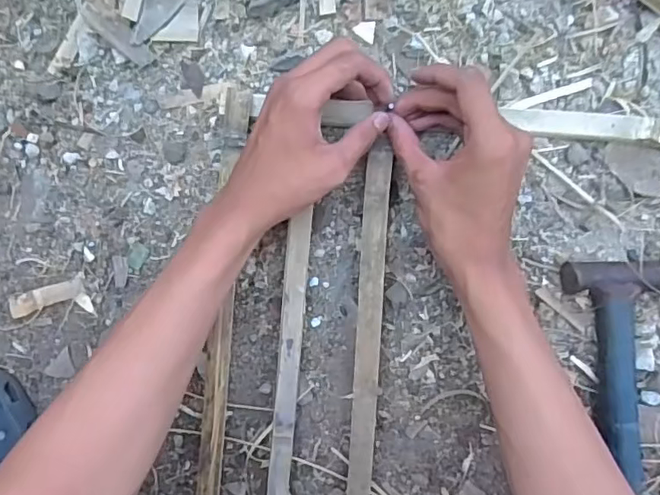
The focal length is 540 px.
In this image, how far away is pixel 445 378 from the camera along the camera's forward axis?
0.47 m

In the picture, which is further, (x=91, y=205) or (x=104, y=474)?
(x=91, y=205)

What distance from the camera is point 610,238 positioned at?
1.569 ft

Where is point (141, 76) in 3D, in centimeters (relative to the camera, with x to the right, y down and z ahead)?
(-16.9, -15.2, 48.0)

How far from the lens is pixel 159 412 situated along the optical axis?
330 millimetres

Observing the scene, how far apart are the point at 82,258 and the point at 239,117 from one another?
190mm

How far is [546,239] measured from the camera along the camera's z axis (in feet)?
1.55

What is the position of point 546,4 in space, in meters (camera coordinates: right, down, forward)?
(0.173, -0.195, 0.464)

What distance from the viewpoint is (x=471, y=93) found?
1.227 feet

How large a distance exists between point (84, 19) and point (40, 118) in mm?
95

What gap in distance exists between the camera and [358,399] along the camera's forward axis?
1.481ft

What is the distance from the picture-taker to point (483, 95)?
14.68 inches

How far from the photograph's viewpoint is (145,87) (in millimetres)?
480

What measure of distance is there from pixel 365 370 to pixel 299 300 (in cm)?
8.0

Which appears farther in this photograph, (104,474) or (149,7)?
(149,7)

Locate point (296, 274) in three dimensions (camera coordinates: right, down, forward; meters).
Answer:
(-0.028, 0.023, 0.451)

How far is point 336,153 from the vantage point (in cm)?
39.4

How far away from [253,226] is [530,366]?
0.21 meters

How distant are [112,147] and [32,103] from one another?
80mm

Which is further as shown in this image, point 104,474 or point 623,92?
point 623,92

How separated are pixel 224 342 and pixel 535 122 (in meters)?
0.31
